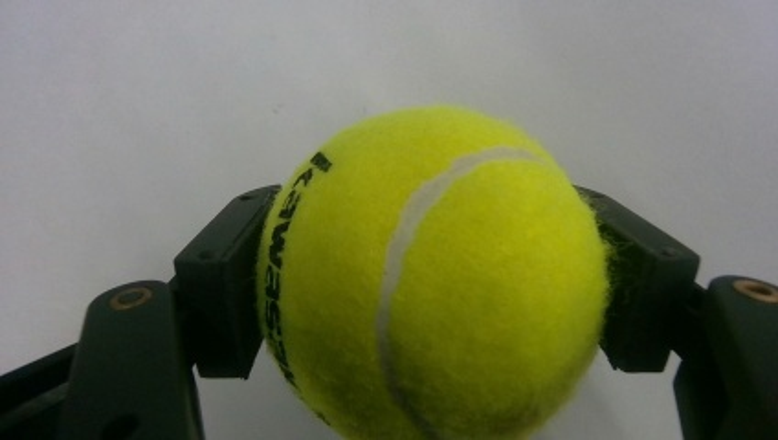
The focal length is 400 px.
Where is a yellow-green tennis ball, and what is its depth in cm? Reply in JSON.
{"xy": [433, 281], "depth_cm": 5.7}
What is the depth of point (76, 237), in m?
0.137
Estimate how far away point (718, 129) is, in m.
0.127
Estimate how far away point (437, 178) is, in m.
0.060
